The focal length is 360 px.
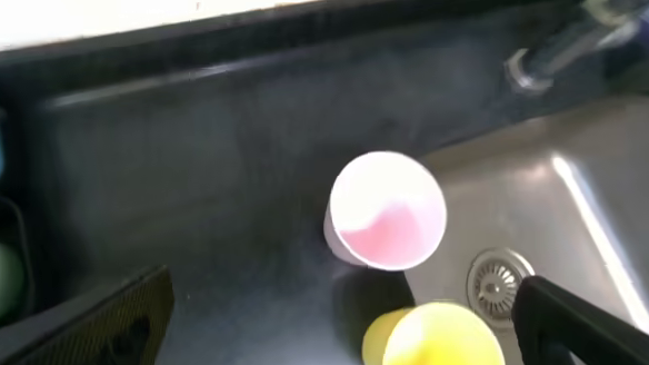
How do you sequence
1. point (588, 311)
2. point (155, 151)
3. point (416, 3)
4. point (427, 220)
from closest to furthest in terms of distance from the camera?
1. point (588, 311)
2. point (427, 220)
3. point (155, 151)
4. point (416, 3)

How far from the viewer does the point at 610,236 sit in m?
0.372

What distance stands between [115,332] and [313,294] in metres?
0.222

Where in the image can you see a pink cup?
(387, 213)

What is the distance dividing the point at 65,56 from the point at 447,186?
33.9 cm

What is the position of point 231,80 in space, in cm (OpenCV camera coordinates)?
(-8.7, -9.5, 33.7)

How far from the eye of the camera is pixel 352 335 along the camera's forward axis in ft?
0.933

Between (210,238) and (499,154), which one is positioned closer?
(210,238)

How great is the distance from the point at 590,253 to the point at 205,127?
1.295ft

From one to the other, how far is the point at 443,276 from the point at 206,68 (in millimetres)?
286

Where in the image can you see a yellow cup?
(432, 342)

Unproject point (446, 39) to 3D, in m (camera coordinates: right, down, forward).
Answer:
(0.141, -0.166, 0.416)

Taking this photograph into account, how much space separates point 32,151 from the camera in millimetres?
276

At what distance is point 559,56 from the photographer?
35.1 cm

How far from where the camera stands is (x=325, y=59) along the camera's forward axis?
1.206 feet

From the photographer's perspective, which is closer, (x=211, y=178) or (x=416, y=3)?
(x=211, y=178)

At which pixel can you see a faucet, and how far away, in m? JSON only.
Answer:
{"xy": [555, 51], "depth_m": 0.353}

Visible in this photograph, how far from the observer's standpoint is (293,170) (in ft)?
1.051

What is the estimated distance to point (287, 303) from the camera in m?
0.282

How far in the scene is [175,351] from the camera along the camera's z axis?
25.5cm
